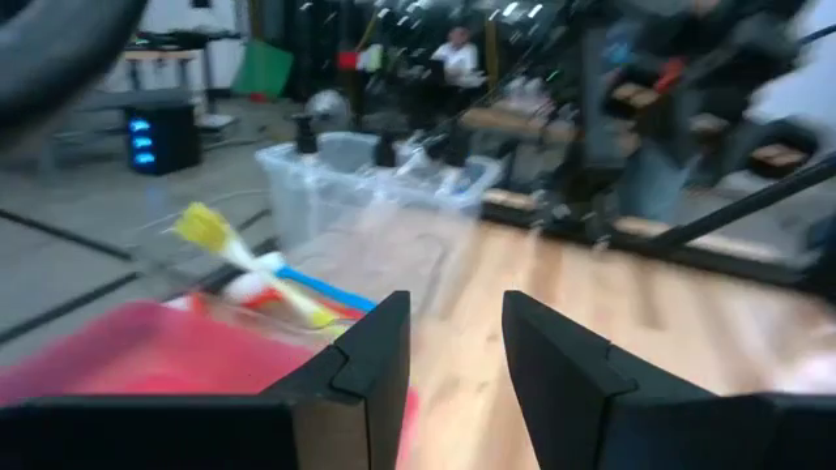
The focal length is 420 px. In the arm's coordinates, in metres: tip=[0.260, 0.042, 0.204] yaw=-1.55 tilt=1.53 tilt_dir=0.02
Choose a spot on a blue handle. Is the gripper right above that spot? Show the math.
Blue handle: at (349, 299)
Spot straight below the gripper: below the picture
Offset right in the picture ≈ -0.076 m
Offset up in the picture ≈ 0.291 m
Picture right, in the arm's axes = (cos(yaw), sin(yaw)) = (cos(-1.55), sin(-1.55)) = (0.021, -1.000)
Picture up, in the arm's axes = (-sin(yaw), cos(yaw)) = (1.000, 0.021)
Move = offset right · picture right + offset up · picture up = -0.076 · (0.021, -1.000) + 0.291 · (1.000, 0.021) = (0.289, 0.082) m
Target = tip + move = (0.260, 0.042) + (0.289, 0.082) = (0.549, 0.124) m
Distance to move = √(0.289² + 0.082²) = 0.300 m
Lined up (within 0.02 m)? 0.300 ≥ 0.02, so no
